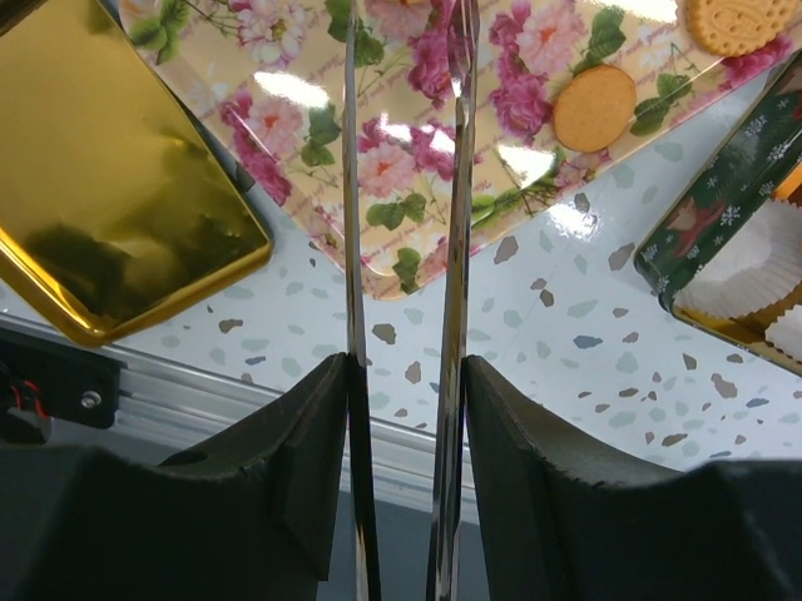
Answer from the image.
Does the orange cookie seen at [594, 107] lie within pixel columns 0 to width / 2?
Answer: No.
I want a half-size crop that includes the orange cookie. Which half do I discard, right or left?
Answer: Left.
